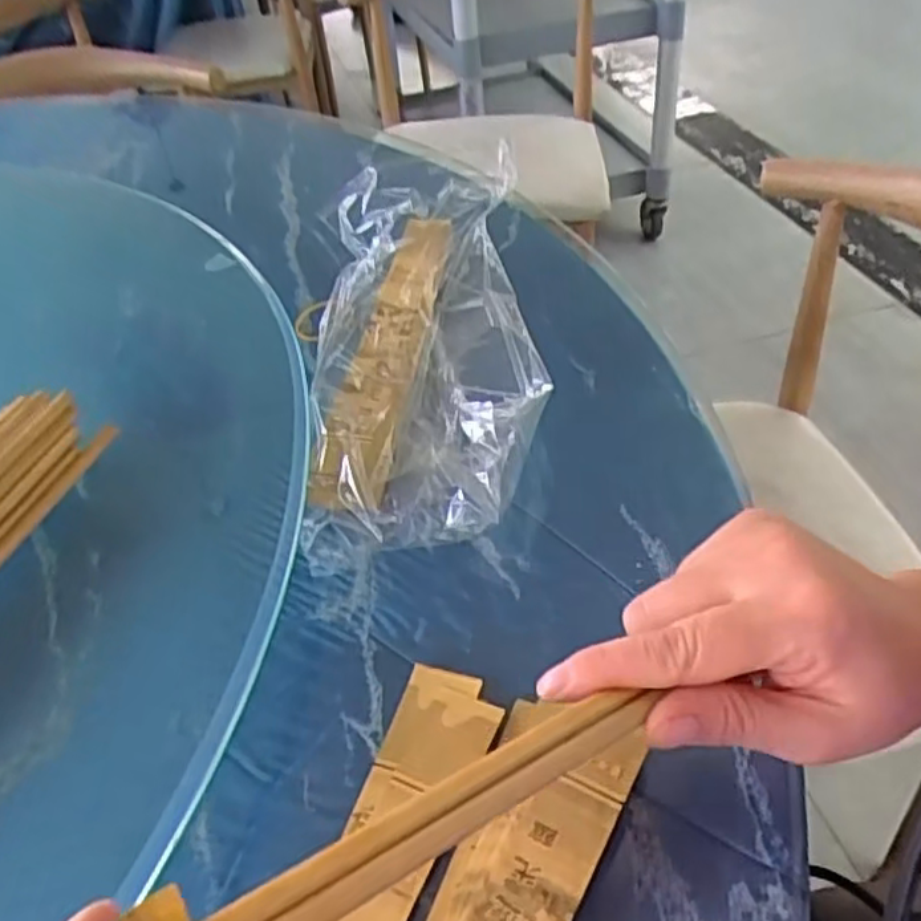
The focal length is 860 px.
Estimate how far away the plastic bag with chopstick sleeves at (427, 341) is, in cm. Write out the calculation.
Edge pixels: (366, 165), (343, 568)
True size ≈ 23.6 cm
Apparent size = √((366 − 343)² + (568 − 165)²) = 404 px
Distance from the camera = focal length × true size / apparent size = 860 × 23.6 / 404 = 50.2 cm
